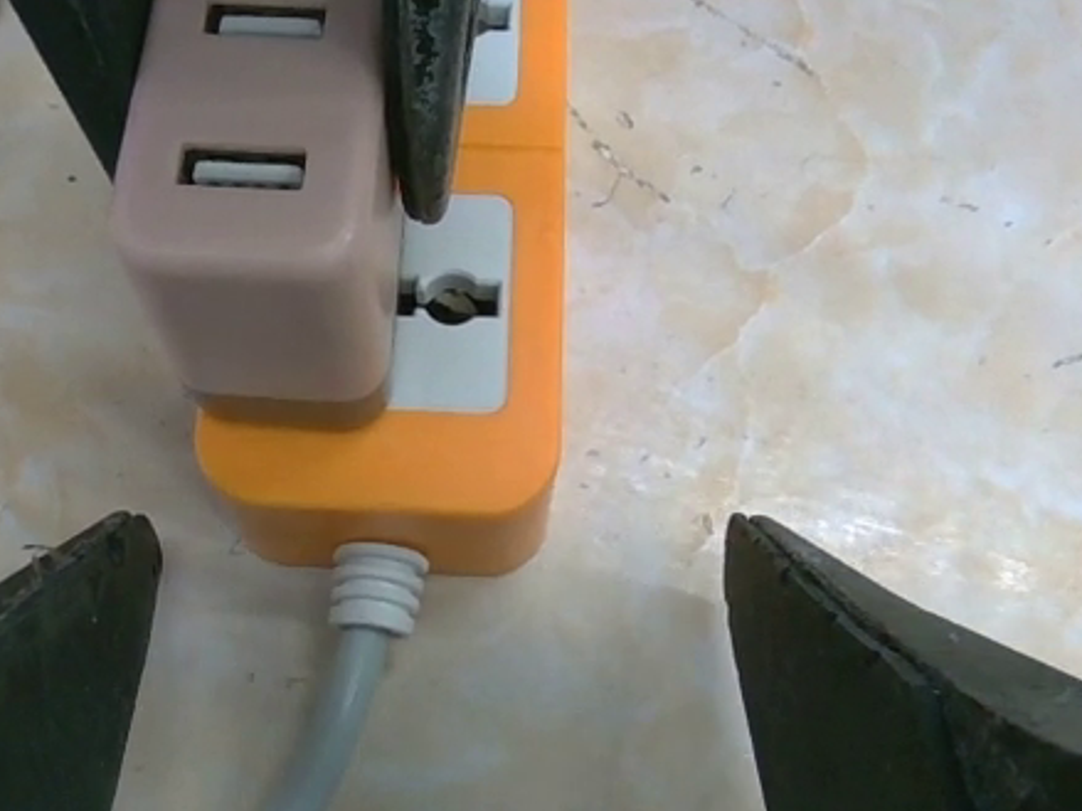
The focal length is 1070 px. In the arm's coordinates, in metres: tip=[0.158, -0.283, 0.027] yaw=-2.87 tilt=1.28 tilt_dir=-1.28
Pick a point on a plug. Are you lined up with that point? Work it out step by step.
Plug: pixel (255, 220)
Spot straight below the gripper: (436, 544)
Error right in the picture ≈ -0.012 m
Error up in the picture ≈ 0.015 m
Picture right, in the arm's axes = (cos(yaw), sin(yaw)) = (cos(-2.87), sin(-2.87)) = (-0.963, -0.268)
Picture up, in the arm's axes = (-sin(yaw), cos(yaw)) = (0.268, -0.963)
Move = error right · picture right + error up · picture up = -0.012 · (-0.963, -0.268) + 0.015 · (0.268, -0.963) = (0.016, -0.011) m
Goal = tip + move = (0.158, -0.283) + (0.016, -0.011) = (0.174, -0.294) m
Length of the move = √(0.016² + (-0.011)²) = 0.019 m
Lined up (within 0.02 m)? 0.019 < 0.02, so yes
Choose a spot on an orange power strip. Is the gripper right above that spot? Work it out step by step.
Orange power strip: pixel (430, 481)
Spot straight below the gripper: (436, 544)
Error right in the picture ≈ 0.000 m
Error up in the picture ≈ 0.004 m
Picture right, in the arm's axes = (cos(yaw), sin(yaw)) = (cos(-2.87), sin(-2.87)) = (-0.963, -0.268)
Picture up, in the arm's axes = (-sin(yaw), cos(yaw)) = (0.268, -0.963)
Move = error right · picture right + error up · picture up = 0.000 · (-0.963, -0.268) + 0.004 · (0.268, -0.963) = (0.001, -0.004) m
Goal = tip + move = (0.158, -0.283) + (0.001, -0.004) = (0.159, -0.287) m
Length of the move = √(0.001² + (-0.004)²) = 0.004 m
Lined up (within 0.02 m)? 0.004 < 0.02, so yes
